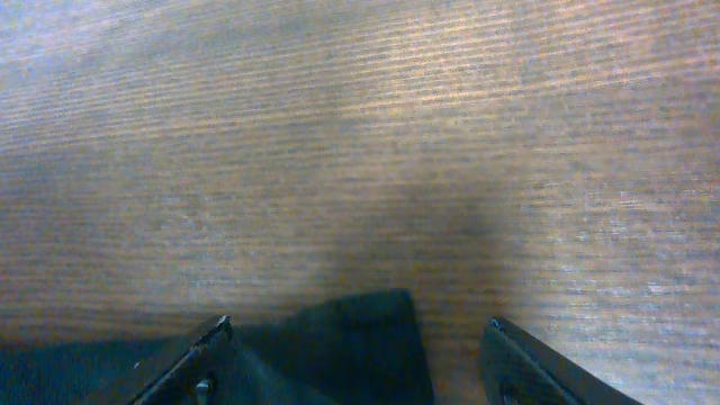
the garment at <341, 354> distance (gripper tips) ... 0.020m.
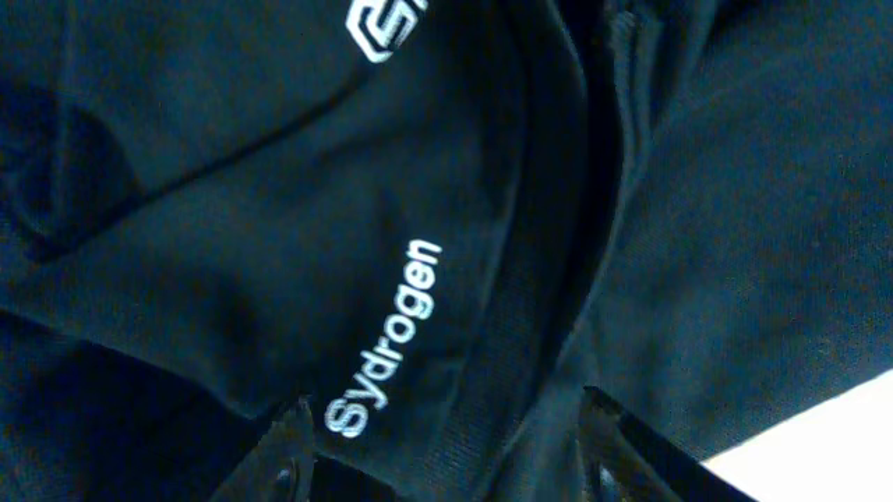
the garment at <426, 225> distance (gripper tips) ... 0.046m.
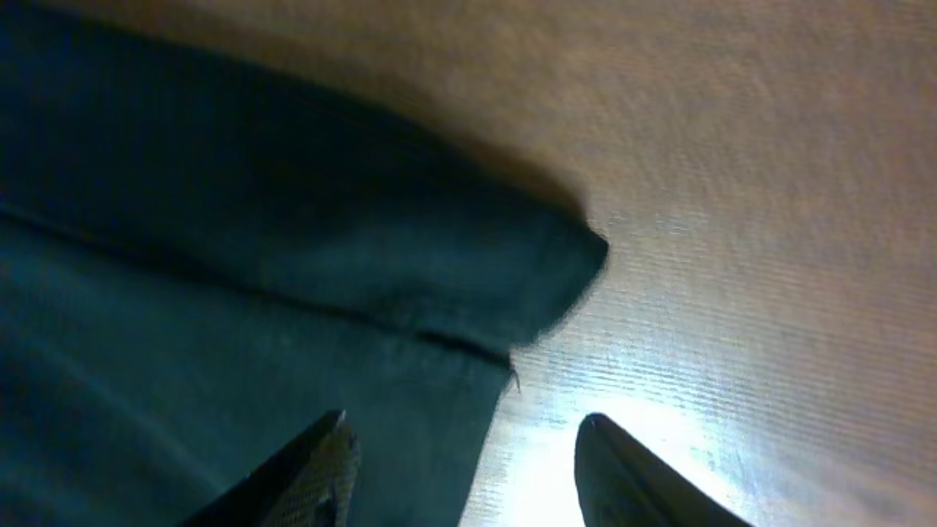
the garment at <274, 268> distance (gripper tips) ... 0.106m.
